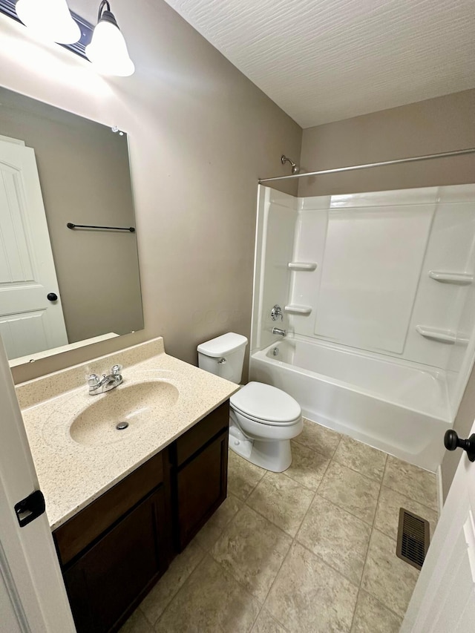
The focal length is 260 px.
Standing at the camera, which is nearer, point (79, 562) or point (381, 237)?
point (79, 562)

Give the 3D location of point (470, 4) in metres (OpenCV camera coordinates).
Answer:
(1.03, -1.37, 1.13)

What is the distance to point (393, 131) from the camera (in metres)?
2.00

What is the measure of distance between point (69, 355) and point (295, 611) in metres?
1.38

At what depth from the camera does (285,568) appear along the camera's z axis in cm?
116

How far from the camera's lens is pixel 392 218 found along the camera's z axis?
83.0 inches

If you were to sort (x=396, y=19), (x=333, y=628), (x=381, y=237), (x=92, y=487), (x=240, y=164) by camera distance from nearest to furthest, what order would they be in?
(x=92, y=487), (x=333, y=628), (x=396, y=19), (x=240, y=164), (x=381, y=237)

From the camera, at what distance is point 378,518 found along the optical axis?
1.38 metres

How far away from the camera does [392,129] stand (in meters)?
2.00

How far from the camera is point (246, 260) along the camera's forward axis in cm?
200

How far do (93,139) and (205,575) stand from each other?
190 cm

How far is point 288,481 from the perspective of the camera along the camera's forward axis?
1.59 m

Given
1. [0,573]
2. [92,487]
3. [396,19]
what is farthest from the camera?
[396,19]

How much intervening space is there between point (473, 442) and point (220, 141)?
1.77 meters

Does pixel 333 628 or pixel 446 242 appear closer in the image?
pixel 333 628

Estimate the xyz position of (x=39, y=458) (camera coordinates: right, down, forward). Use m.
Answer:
(-0.57, 0.41, 0.74)

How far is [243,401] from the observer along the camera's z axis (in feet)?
5.34

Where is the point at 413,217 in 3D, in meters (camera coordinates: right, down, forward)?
(1.39, -0.78, 2.02)

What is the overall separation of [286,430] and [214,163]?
163 cm

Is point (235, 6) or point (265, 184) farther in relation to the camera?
point (265, 184)

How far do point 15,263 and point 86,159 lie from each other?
19.6 inches

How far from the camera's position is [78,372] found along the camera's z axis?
1093 mm

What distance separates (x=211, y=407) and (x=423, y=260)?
2051 millimetres
